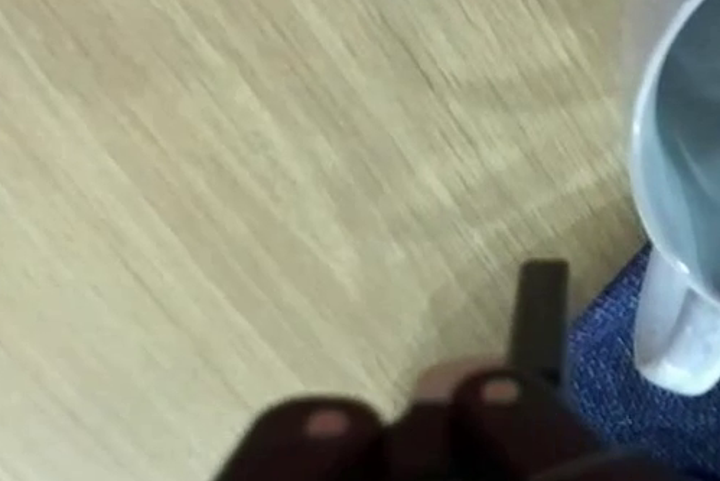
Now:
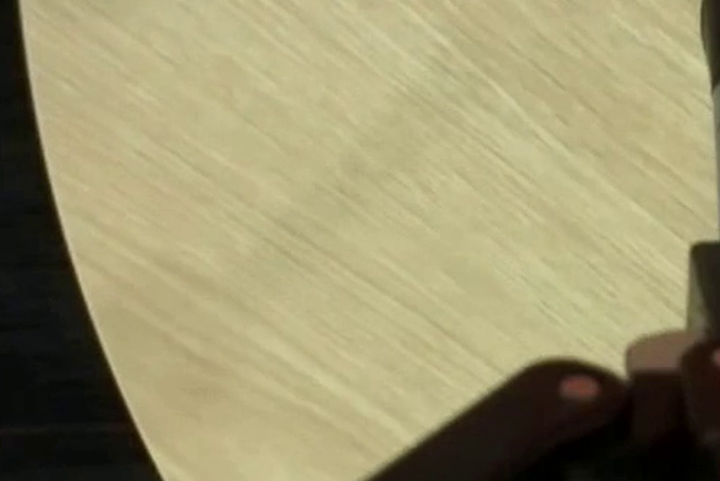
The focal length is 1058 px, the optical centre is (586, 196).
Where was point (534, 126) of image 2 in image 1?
[19, 47]
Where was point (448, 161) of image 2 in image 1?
out of view
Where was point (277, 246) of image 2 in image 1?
out of view
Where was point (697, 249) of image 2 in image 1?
moved
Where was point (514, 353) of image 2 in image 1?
out of view
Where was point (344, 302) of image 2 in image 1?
out of view
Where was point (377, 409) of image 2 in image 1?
out of view
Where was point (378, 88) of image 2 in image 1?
out of view
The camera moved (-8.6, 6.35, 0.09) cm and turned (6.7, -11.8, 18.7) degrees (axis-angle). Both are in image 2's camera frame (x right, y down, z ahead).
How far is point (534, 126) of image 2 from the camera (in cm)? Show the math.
Match in image 1: (19, 47)
Lens distortion: small
Corrected for the turn = (19, 47) rotated by (-6.7, 11.8, -18.7) degrees = (275, 317)
Disparity in x = 275 - 534 = -259 px
Pixels from centre = 275 - 586 = -311 px
Depth = (focal length * move right - pixels from centre * move ahead) / disparity = (1058 * (-8.6) - (-311) * 0.09) / (-259) = (-9098.8 - (-27.99)) / (-259) = -9070.81 / (-259) = 35.0 cm
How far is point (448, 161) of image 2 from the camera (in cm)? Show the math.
Match in image 1: out of view, so can't triangulate
Estimated depth ≈ 35.8 cm
